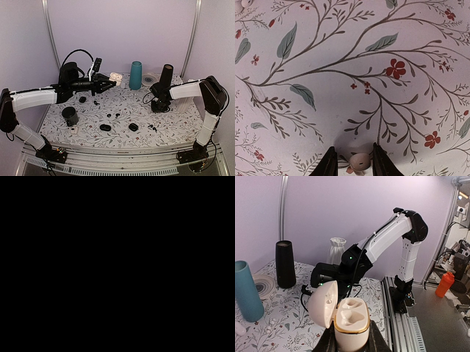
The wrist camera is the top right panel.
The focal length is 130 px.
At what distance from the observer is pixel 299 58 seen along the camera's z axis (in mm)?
91

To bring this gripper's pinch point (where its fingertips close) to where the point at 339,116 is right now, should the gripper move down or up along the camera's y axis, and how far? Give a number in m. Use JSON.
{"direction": "up", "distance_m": 0.030}

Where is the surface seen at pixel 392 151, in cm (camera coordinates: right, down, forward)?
(3.3, 5.5, 9.4)

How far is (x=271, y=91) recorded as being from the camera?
0.092m

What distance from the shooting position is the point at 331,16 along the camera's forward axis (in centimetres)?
8.8

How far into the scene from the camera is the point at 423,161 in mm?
95

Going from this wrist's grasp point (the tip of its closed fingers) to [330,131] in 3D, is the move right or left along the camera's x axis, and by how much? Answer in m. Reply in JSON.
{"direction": "left", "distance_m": 0.019}

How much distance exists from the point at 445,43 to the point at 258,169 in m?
0.243

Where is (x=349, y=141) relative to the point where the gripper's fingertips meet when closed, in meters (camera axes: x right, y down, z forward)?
(-0.004, -0.009, 0.000)

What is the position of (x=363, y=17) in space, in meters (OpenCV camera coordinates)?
(0.008, -0.055, 0.088)

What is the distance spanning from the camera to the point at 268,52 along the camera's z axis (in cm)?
9.0

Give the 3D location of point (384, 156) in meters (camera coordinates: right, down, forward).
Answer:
(0.021, 0.046, 0.073)

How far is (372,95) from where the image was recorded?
3.60 inches

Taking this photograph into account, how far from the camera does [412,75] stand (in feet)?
0.296

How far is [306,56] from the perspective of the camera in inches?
3.56

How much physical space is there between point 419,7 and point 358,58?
7.6 cm

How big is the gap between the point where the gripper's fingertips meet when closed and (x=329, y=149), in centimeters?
2.2

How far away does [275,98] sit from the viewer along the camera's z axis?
93 millimetres

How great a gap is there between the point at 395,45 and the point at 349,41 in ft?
0.114

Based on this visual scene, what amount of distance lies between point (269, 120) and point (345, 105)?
0.072 metres

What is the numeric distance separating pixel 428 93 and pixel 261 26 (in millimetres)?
164

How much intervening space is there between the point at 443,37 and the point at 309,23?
11.9 cm
